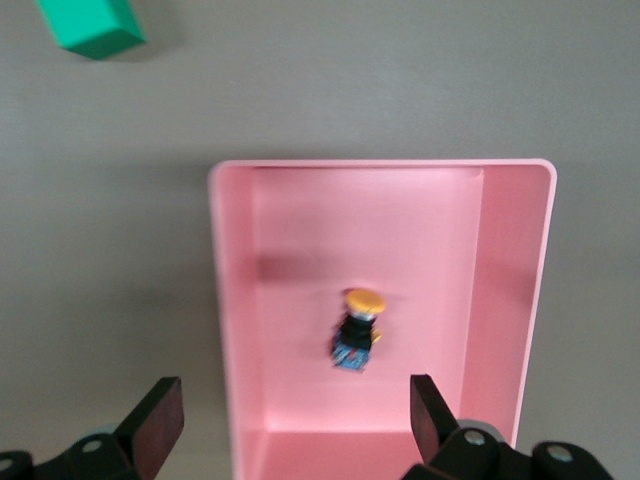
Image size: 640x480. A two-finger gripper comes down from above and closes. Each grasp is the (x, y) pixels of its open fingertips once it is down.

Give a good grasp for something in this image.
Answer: [[334, 311], [382, 346]]

